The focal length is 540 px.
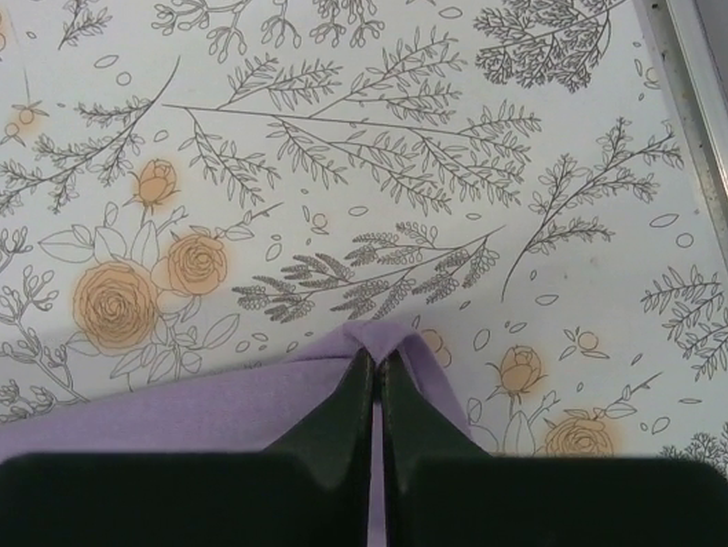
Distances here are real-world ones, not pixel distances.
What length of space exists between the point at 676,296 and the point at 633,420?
5.2cm

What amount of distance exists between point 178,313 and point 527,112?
0.168m

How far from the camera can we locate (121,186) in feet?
0.782

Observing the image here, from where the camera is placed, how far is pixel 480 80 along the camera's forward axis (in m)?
0.221

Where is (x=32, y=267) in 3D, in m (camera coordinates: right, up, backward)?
(-0.146, 0.002, -0.242)

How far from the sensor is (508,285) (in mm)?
218

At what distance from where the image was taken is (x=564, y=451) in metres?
0.213

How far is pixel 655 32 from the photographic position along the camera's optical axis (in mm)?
216

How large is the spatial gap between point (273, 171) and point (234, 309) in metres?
0.060

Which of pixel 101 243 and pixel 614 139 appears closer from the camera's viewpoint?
pixel 614 139

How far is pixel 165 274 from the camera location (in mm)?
235

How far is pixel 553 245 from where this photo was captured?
0.708 ft

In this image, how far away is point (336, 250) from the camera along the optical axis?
8.91 inches

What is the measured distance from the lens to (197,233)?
23.4cm

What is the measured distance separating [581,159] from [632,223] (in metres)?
0.033

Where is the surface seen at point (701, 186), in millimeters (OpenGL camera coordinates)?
(135, 35, -211)

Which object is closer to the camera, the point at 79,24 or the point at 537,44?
the point at 537,44

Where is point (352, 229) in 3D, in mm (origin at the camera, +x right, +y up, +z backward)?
(-4, 18, -226)

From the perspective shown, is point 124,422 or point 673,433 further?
point 124,422

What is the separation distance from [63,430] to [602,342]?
0.231m
